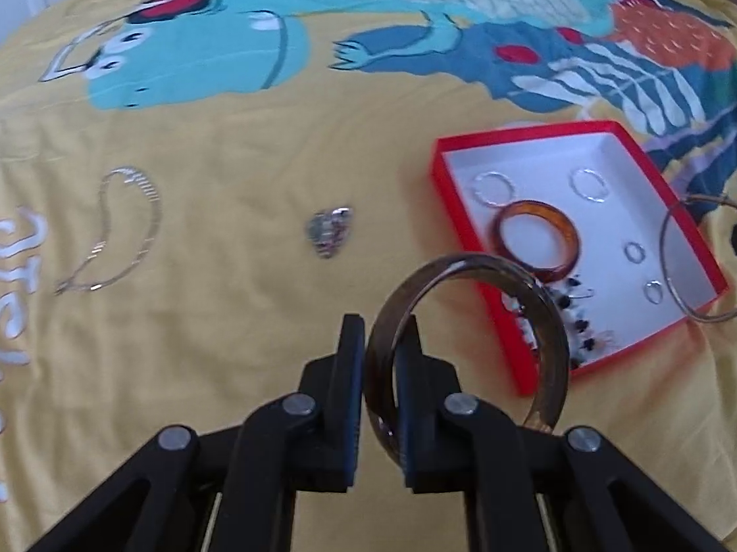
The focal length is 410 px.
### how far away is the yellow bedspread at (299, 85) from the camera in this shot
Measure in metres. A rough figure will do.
The camera is 0.42 m from the yellow bedspread at (299, 85).

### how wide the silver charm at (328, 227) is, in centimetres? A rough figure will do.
Around 3 cm, I'd say.

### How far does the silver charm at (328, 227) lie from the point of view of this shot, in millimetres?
Its depth is about 309 mm.

